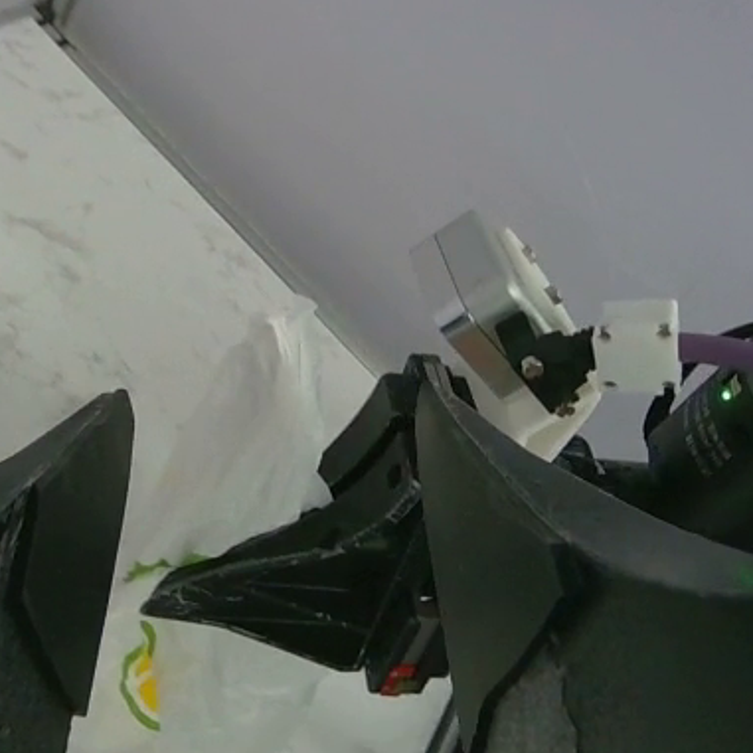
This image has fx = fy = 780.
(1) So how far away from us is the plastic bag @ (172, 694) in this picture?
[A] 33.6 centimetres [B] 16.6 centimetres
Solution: A
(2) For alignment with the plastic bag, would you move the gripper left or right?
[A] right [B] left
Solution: B
